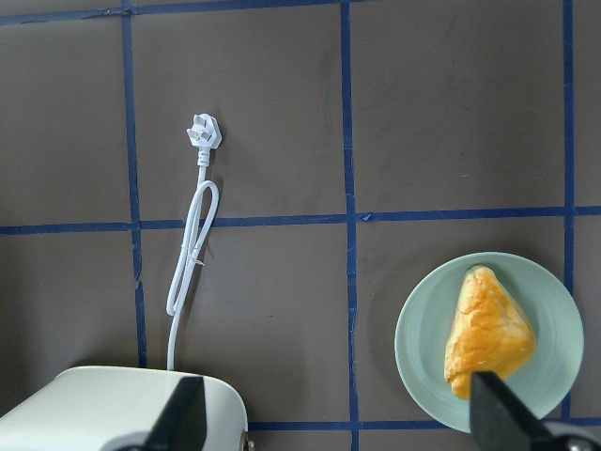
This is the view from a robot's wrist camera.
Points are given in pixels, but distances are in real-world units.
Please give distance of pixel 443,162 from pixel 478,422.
14.5 in

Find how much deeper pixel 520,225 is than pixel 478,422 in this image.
13.1 in

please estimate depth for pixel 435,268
18.9 in

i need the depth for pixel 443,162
18.5 in

